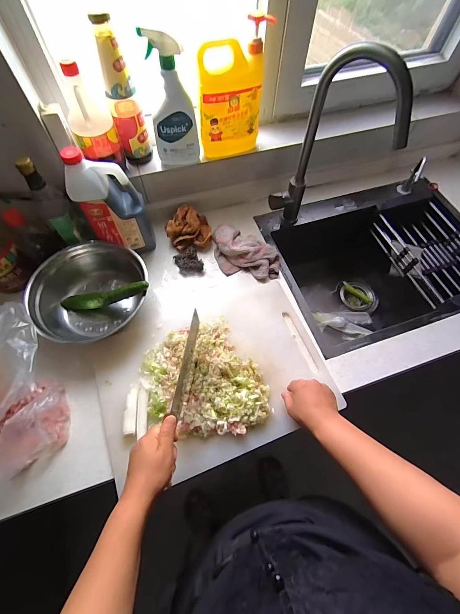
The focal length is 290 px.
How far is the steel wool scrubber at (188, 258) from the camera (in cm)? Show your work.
Edge pixels: (173, 260), (202, 260)
Physical size: about 7.5 cm
Size in pixels = 202 - 173 = 29 px
Depth = focal length * physical size / size in pixels = 290 * 7.5 / 29 = 75.0 cm
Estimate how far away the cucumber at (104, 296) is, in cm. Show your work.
Edge pixels: (61, 306), (148, 288)
Physical size: about 19.9 cm
Size in pixels = sqrt((148 - 61)^2 + (306 - 288)^2) = 89 px
Depth = focal length * physical size / size in pixels = 290 * 19.9 / 89 = 64.8 cm
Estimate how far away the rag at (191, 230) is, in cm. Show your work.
Edge pixels: (165, 229), (211, 229)
Physical size: about 12.3 cm
Size in pixels = 211 - 165 = 46 px
Depth = focal length * physical size / size in pixels = 290 * 12.3 / 46 = 77.5 cm
